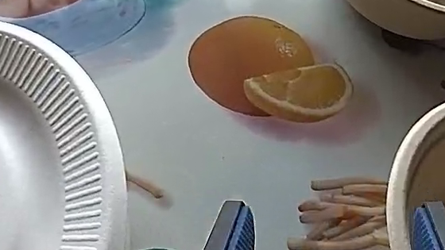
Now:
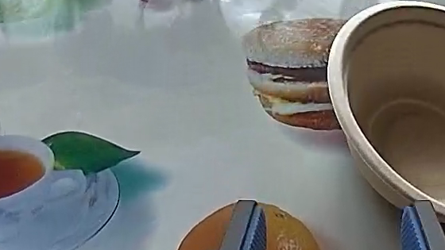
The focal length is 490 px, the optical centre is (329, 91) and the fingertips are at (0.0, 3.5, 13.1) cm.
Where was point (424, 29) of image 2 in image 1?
out of view
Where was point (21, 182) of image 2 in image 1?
[61, 3]
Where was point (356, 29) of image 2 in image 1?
out of view
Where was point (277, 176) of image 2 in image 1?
[275, 1]
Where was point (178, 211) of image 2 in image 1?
[193, 22]
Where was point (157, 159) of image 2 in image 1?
out of view
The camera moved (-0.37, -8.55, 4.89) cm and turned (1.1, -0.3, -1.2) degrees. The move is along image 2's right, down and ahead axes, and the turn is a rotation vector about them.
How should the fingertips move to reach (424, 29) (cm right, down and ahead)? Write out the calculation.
Match in image 1: out of view, so can't triangulate
Estimated depth ≈ 26.1 cm
Right of the camera ≈ 5.2 cm
Down from the camera ≈ -3.4 cm
Offset = (right, down, depth) − fingertips = (5.2, -3.4, 26.1) − (0.0, 3.5, 13.1) = (5.2, -6.9, 13.0) cm
Between the fingers? no
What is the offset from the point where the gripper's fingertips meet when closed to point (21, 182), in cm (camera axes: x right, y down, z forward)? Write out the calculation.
Match in image 1: (61, 3)
Lens distortion: too large to triangulate
Estimated depth ≈ 18.2 cm
Right of the camera ≈ -13.6 cm
Down from the camera ≈ 4.0 cm
Offset = (right, down, depth) − fingertips = (-13.6, 4.0, 18.2) − (0.0, 3.5, 13.1) = (-13.6, 0.5, 5.1) cm
Between the fingers? no
